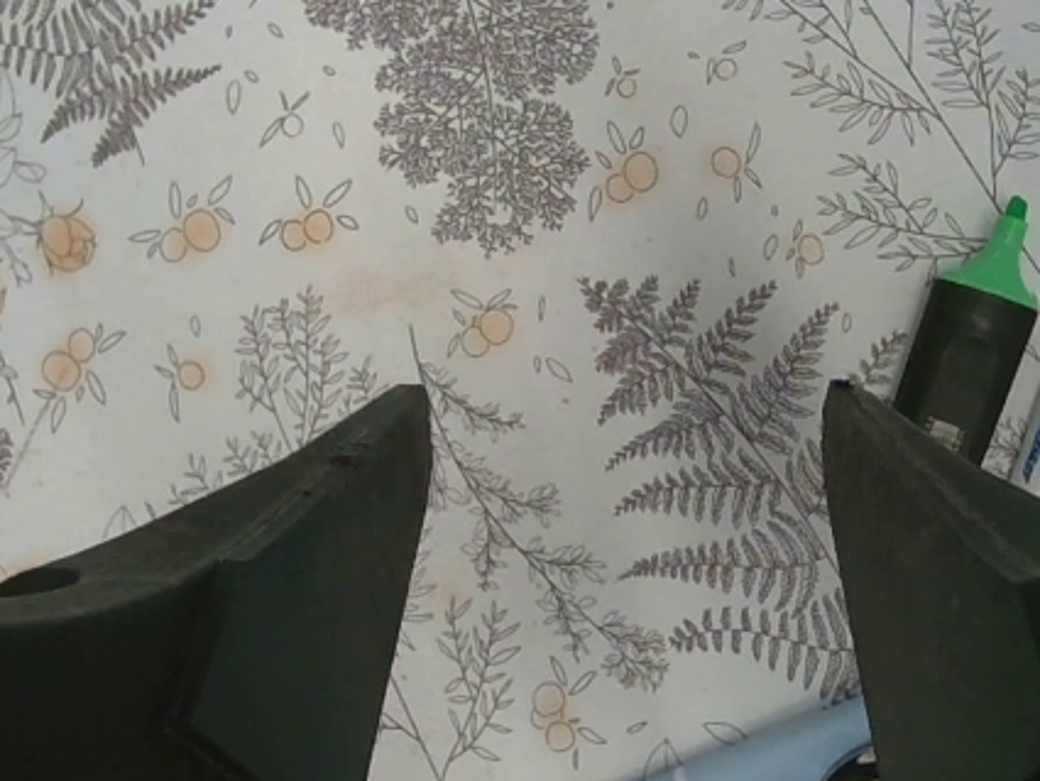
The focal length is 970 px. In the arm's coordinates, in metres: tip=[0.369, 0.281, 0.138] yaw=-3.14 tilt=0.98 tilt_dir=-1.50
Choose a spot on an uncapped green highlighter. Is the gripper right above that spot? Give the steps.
Uncapped green highlighter: at (970, 329)
Where the gripper would land: (672, 398)
Offset right in the picture ≈ 0.077 m
Offset up in the picture ≈ 0.018 m
Picture right, in the arm's axes = (cos(yaw), sin(yaw)) = (cos(-3.14), sin(-3.14)) = (-1.000, -0.002)
Picture up, in the arm's axes = (-sin(yaw), cos(yaw)) = (0.002, -1.000)
Move = offset right × picture right + offset up × picture up = 0.077 × (-1.000, -0.002) + 0.018 × (0.002, -1.000) = (-0.077, -0.018) m
Goal = tip + move = (0.369, 0.281) + (-0.077, -0.018) = (0.292, 0.263) m
Length of the move = √((-0.077)² + (-0.018)²) = 0.079 m
Lined up (within 0.02 m)? 0.079 ≥ 0.02, so no
